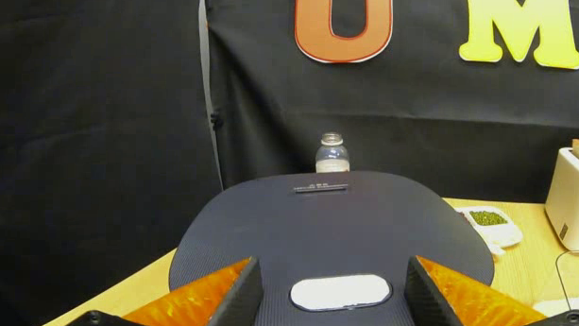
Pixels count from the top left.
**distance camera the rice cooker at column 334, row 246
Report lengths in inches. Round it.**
7 in

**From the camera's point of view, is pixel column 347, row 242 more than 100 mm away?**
yes

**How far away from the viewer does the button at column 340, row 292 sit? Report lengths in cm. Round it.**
14 cm

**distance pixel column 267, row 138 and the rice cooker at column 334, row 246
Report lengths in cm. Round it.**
74 cm

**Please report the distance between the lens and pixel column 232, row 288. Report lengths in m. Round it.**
0.12 m

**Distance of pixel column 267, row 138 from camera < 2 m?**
yes

